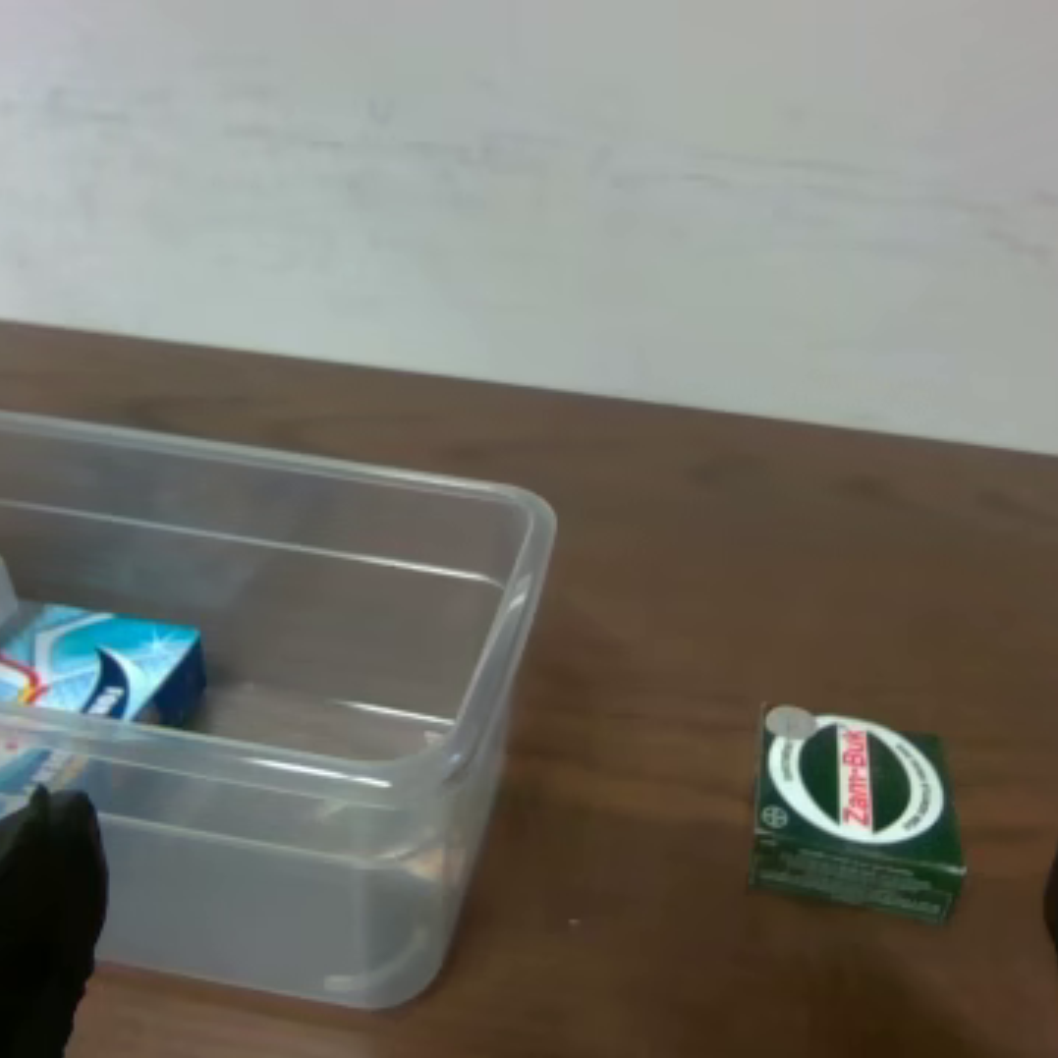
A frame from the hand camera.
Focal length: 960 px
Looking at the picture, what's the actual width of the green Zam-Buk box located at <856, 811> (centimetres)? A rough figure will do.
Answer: About 6cm
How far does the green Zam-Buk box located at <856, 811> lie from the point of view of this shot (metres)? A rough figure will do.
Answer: About 0.30m
